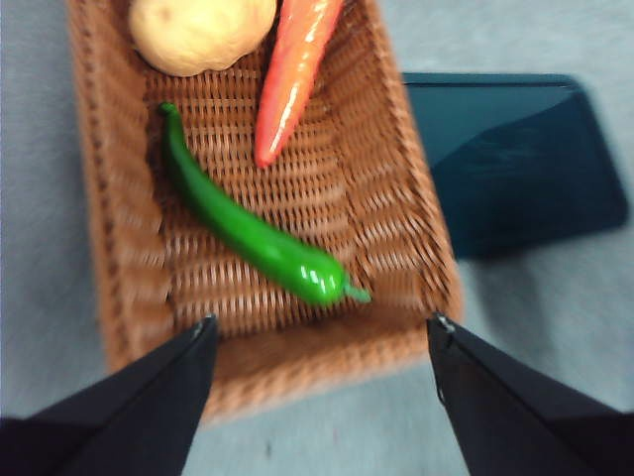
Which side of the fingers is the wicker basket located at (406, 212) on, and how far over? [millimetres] Right: 53 mm.
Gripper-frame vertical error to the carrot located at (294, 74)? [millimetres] Up: 69 mm.
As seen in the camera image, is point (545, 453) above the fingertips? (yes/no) No.
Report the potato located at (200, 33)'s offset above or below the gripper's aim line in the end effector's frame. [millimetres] Up: 92 mm.
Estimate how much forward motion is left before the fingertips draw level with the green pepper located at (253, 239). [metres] 0.131 m.
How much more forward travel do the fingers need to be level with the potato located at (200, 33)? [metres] 0.182 m.
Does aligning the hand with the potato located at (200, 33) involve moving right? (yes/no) No.
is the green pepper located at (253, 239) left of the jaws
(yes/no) Yes.
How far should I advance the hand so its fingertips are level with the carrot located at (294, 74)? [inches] 7.9 in.
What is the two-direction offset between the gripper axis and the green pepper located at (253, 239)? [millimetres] Left: 42 mm, down: 21 mm.
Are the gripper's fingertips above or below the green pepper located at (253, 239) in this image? Below.
